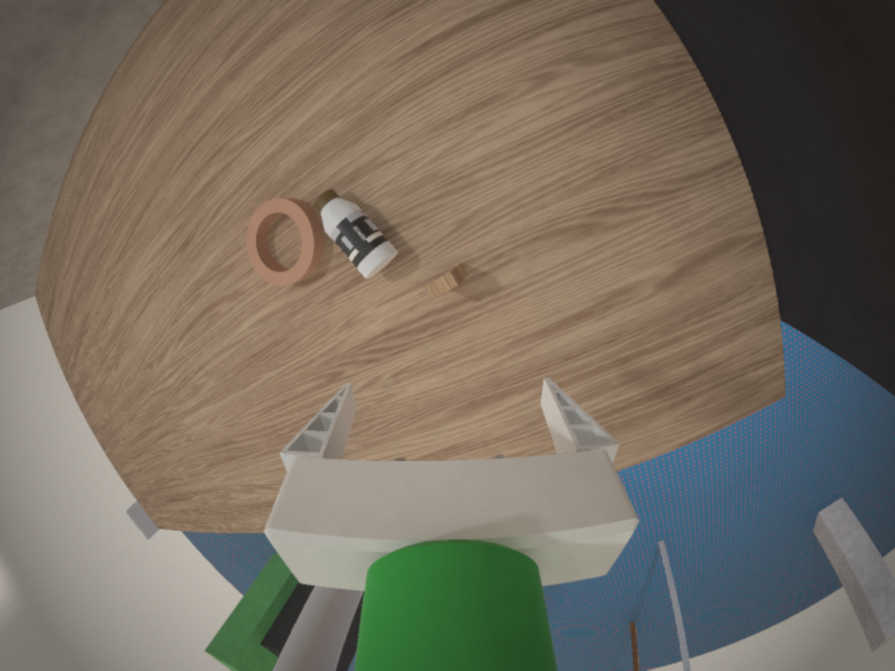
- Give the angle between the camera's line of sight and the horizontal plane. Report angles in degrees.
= 67
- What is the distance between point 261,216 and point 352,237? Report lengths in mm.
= 148
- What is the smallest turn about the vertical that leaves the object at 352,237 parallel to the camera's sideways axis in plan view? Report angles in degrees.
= 48
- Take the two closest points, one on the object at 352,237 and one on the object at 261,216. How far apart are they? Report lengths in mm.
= 16
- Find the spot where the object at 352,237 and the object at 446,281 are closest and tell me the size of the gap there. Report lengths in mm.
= 50
